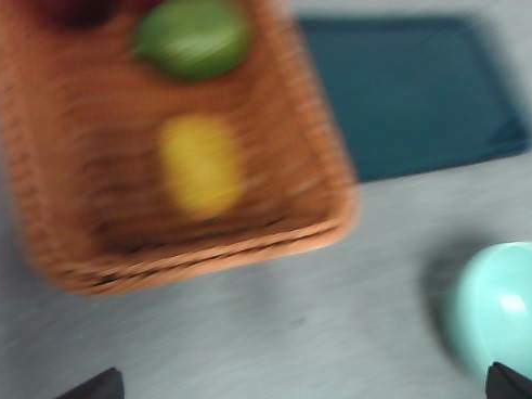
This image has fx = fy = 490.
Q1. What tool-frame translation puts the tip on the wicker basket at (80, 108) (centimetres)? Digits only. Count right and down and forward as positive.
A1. [-15.6, -5.0, 24.9]

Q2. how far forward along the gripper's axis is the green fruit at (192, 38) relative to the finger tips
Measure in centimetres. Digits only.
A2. 25.8

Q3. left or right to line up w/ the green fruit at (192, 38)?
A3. left

